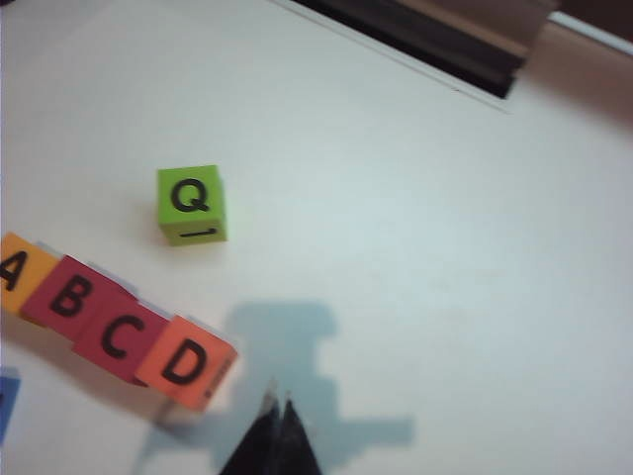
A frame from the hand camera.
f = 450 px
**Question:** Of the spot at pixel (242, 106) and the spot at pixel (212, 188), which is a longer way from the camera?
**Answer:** The spot at pixel (242, 106).

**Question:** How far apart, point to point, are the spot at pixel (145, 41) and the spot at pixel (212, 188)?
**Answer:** 0.234m.

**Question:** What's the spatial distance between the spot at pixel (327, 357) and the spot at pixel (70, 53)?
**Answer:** 0.419m.

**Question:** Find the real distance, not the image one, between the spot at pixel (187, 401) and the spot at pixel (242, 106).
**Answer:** 0.296m.

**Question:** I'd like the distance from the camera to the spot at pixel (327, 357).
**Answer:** 0.381m.

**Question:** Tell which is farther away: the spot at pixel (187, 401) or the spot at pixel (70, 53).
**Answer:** The spot at pixel (70, 53).

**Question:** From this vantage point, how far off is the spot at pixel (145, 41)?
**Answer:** 0.497m.

